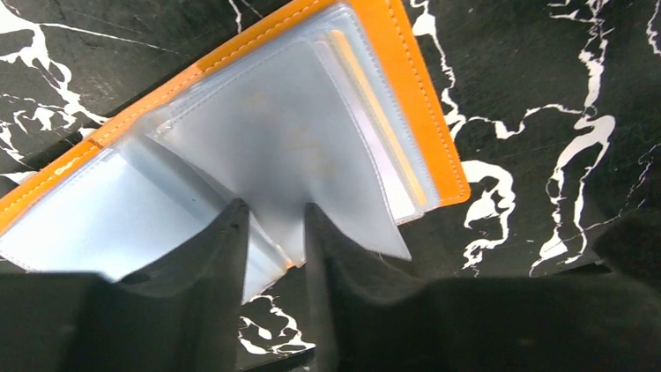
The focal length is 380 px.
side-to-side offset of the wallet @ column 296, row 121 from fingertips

0.8 cm right

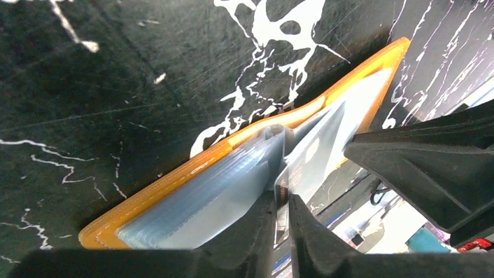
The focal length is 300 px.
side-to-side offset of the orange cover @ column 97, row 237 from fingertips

5.7 cm left

